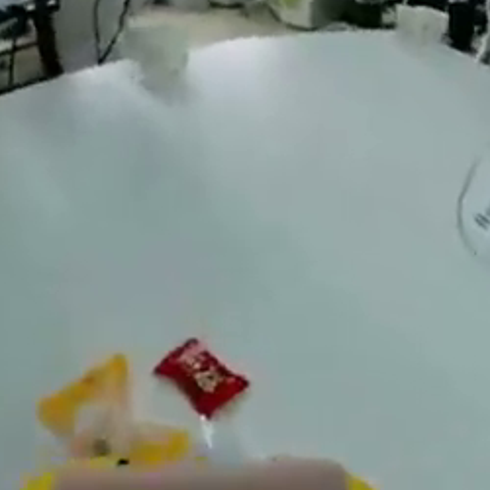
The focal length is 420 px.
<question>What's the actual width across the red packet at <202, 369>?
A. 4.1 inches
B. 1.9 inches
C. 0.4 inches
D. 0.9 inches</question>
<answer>D</answer>
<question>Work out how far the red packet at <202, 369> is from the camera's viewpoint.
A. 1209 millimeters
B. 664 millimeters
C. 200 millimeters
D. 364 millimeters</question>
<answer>C</answer>
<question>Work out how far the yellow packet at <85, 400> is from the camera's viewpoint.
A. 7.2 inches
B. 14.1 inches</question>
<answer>A</answer>
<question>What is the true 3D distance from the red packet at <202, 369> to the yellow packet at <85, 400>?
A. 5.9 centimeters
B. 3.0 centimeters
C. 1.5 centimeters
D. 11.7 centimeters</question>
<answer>A</answer>
